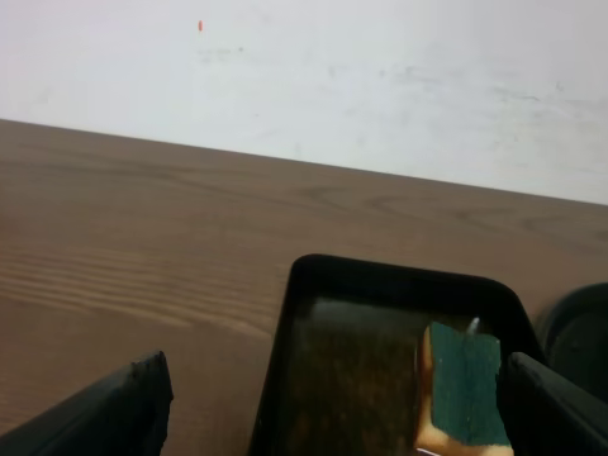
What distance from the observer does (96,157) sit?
21.99 inches

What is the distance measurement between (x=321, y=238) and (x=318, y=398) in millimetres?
199

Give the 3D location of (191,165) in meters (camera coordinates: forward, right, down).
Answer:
(0.564, -0.149, -0.084)

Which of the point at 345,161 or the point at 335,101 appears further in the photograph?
the point at 345,161

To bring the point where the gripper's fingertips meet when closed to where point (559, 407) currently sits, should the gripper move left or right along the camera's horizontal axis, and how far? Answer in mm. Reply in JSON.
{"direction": "right", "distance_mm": 39}

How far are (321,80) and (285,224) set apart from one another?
21.4 centimetres

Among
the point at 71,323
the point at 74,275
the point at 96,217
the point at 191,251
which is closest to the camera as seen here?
the point at 71,323

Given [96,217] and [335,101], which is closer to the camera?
[96,217]

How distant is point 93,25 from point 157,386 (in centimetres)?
58.9

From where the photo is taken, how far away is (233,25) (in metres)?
0.521

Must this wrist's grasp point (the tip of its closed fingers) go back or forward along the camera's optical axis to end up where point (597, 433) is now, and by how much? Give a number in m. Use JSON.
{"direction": "back", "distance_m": 0.035}

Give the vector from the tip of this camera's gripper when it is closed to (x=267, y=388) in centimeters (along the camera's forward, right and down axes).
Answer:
(16.1, -2.8, 6.5)

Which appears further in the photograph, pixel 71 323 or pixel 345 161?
pixel 345 161

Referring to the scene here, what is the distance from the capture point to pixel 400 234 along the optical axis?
18.29 inches

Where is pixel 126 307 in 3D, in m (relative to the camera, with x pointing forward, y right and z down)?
(0.332, -0.139, 0.062)

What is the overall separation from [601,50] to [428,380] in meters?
0.488

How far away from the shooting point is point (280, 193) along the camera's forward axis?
1.712 ft

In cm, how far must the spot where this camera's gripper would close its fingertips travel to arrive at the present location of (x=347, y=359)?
21.7

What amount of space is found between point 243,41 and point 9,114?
372 mm

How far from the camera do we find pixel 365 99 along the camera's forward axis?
0.549 metres

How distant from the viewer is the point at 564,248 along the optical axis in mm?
472

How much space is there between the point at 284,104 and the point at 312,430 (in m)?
0.431

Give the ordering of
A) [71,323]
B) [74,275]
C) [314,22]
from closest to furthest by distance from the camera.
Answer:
[71,323] → [74,275] → [314,22]

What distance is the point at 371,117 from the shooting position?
0.561m

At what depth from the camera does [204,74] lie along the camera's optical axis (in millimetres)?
558

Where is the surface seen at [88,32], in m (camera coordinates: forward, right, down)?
(0.550, -0.278, -0.253)

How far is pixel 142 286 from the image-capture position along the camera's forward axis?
35.4 cm
